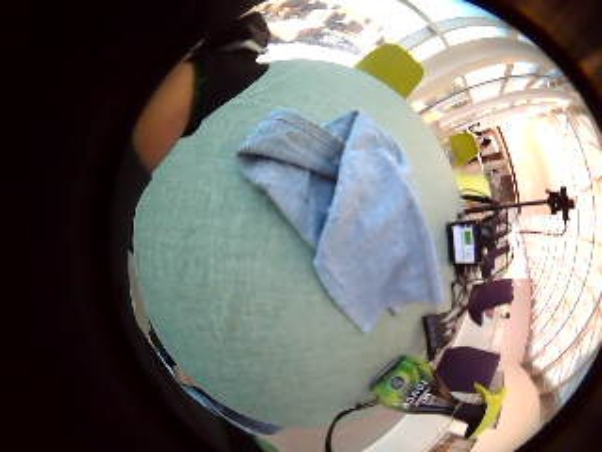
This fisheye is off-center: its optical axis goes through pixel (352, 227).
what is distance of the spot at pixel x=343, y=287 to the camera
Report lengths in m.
I'd say 0.171 m.
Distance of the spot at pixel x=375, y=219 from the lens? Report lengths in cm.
Roughly 15.6 cm from the viewpoint.
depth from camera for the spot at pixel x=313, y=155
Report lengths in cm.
Approximately 14.8 cm.
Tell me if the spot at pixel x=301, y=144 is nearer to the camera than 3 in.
no
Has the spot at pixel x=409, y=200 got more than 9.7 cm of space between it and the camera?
yes
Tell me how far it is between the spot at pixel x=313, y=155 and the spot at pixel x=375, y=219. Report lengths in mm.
They're about 94 mm apart.
